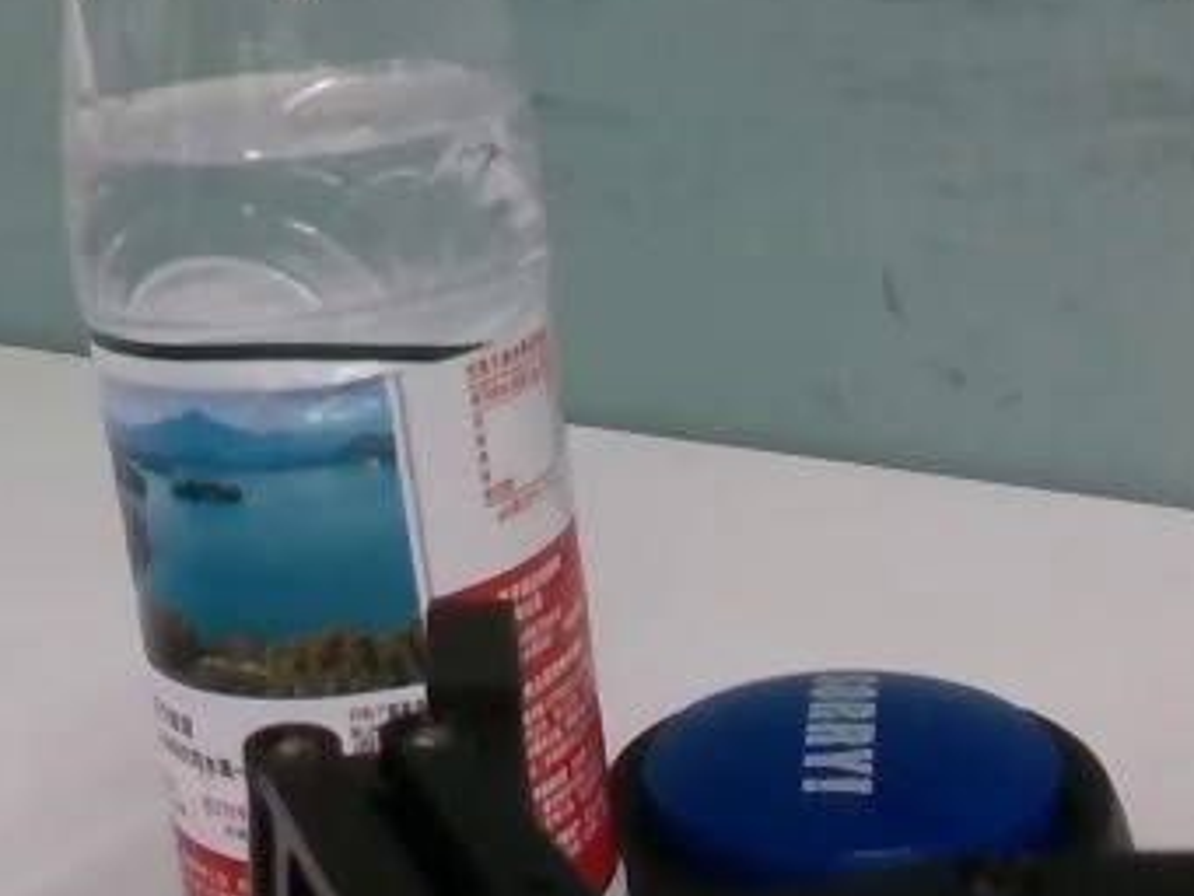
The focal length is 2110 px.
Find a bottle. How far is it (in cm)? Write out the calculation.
Pixel: (302, 173)
Edge pixels: (75, 255), (539, 186)
Size in pixels = √((539 - 75)² + (255 - 186)²) = 469 px
Physical size ≈ 6.1 cm
Distance from the camera = focal length · physical size / size in pixels = 2110 · 6.1 / 469 = 27.4 cm
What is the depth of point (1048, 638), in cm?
45.3
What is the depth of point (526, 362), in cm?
27.5
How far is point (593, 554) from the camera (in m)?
0.532
